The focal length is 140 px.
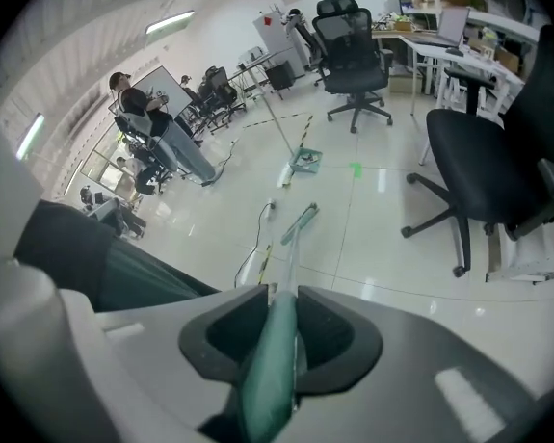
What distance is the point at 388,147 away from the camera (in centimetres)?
91.7

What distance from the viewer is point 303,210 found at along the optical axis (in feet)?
3.490

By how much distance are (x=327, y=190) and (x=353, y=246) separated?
1.490 feet

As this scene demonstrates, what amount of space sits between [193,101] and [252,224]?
296.8 cm

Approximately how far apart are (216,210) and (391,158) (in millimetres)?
1732

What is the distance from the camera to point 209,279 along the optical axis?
121.6cm

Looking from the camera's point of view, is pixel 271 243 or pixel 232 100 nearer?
pixel 271 243

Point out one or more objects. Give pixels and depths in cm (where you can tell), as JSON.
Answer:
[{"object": "broom", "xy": [301, 222]}, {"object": "dustpan", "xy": [308, 161], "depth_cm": 120.1}]

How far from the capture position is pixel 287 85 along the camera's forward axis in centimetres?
227.3

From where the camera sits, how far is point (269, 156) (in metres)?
1.523

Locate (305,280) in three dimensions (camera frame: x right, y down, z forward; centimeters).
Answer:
(17.7, 36.9, 86.0)

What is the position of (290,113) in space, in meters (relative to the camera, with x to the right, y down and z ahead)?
(0.182, -1.541, 1.768)

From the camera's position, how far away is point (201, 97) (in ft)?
7.809

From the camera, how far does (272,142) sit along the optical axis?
1628mm

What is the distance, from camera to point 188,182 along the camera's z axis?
2.319 m

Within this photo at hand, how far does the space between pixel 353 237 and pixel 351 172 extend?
0.508 m

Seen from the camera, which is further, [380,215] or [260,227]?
[260,227]

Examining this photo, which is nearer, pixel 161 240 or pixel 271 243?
pixel 271 243
